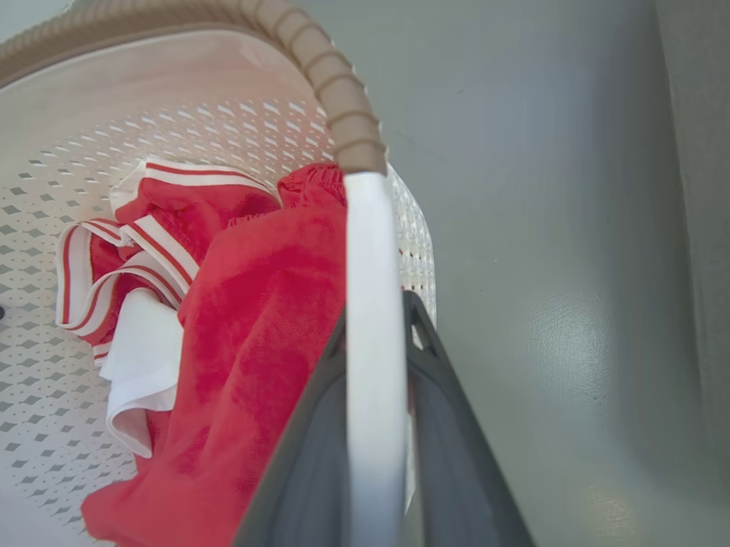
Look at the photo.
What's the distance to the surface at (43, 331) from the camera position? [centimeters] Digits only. 24.2
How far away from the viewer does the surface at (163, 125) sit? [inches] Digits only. 7.7
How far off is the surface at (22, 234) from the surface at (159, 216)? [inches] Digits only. 4.1
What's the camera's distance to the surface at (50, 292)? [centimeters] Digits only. 24.4
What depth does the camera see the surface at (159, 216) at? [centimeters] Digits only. 20.7
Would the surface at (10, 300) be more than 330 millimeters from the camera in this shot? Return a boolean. False
